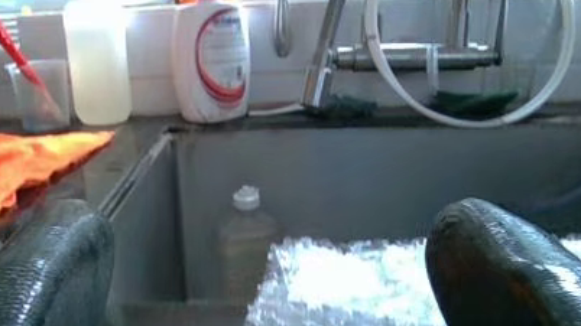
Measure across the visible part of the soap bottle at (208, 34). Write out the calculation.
Actual size ≈ 8.2 cm
Endpoints: (174, 34), (247, 34)
Size in pixels = 247 − 174 = 73 px
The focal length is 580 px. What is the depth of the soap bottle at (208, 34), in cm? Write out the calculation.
Distance = focal length × actual size ÷ size in pixels = 580 × 8.2 ÷ 73 = 65.2 cm
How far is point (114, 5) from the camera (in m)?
0.653
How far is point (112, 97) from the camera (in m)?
0.673
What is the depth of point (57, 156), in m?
0.517
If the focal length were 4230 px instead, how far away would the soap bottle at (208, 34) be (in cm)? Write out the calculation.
Distance = focal length × actual size ÷ size in pixels = 4230 × 8.2 ÷ 73 = 475.2 cm
